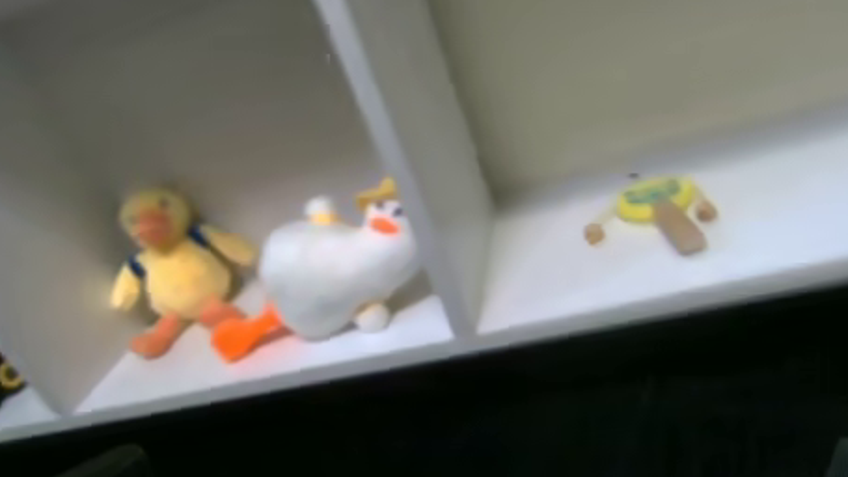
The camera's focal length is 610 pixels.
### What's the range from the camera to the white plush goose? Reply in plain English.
From where the picture was taken, the white plush goose is about 37.4 centimetres away.

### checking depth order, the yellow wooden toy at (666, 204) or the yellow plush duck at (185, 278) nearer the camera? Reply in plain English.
In the comparison between the yellow wooden toy at (666, 204) and the yellow plush duck at (185, 278), the closer to the camera is the yellow wooden toy.

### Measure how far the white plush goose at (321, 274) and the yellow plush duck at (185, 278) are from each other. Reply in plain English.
The Euclidean distance from the white plush goose at (321, 274) to the yellow plush duck at (185, 278) measures 17.1 centimetres.

